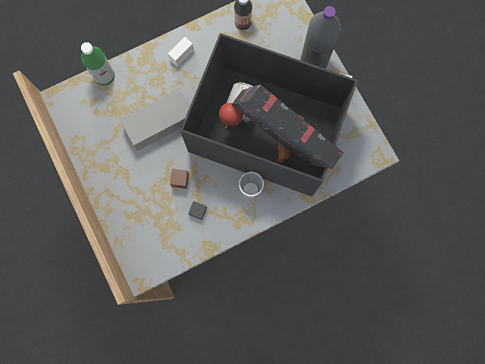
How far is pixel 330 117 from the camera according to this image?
165.5 centimetres

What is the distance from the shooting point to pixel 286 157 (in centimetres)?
159.3

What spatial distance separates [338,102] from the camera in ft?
5.339

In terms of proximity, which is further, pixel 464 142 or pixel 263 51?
pixel 464 142

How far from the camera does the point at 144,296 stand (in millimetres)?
1707

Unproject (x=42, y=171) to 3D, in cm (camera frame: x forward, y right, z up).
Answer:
(258.5, -96.4, 5.3)

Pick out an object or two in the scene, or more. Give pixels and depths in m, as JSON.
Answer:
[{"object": "box", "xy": [156, 120], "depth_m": 1.591}]

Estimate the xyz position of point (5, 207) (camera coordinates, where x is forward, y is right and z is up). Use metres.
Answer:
(2.549, -1.128, -0.121)

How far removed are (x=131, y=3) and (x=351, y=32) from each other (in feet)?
3.741

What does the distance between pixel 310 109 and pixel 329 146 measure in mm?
316

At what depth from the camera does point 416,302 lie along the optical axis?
246.3 cm

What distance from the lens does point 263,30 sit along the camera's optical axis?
1.716 metres

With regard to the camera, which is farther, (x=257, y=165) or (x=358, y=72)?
(x=358, y=72)

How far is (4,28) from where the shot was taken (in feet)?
8.970

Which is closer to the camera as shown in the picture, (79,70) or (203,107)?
(203,107)

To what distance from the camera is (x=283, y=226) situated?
253.3 centimetres

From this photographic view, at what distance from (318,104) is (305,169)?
0.213 m

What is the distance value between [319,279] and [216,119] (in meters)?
1.138
